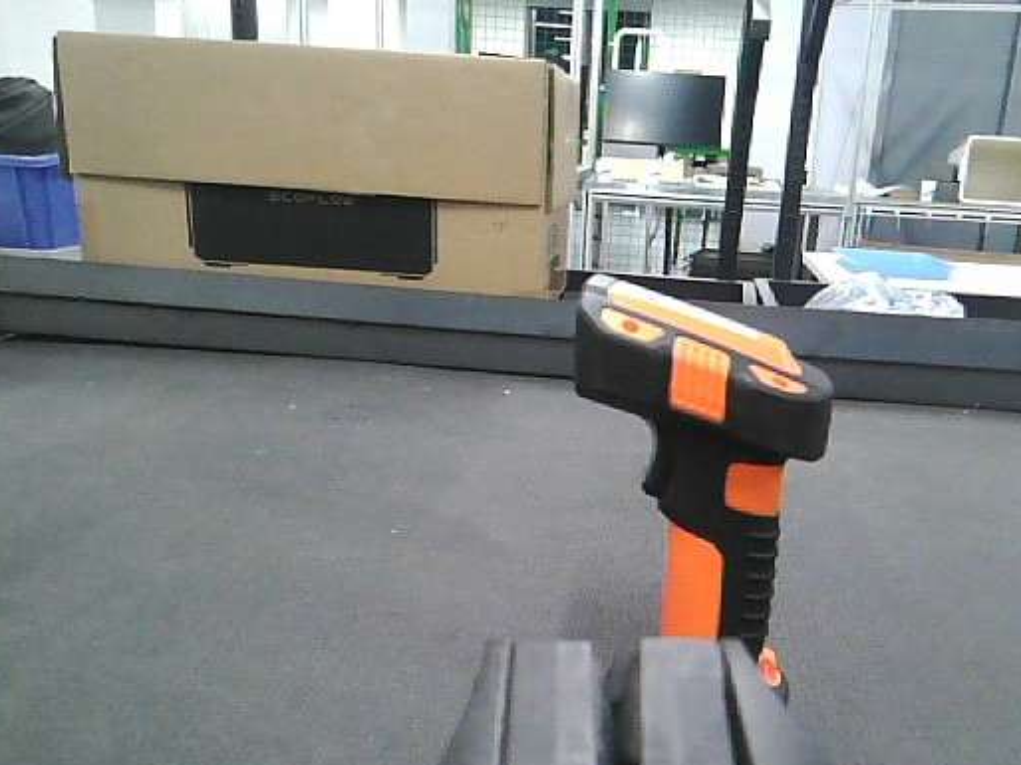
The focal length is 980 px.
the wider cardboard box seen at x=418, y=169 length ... 497 mm
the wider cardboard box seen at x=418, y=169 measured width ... 217 mm
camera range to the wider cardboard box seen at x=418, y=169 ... 958 mm
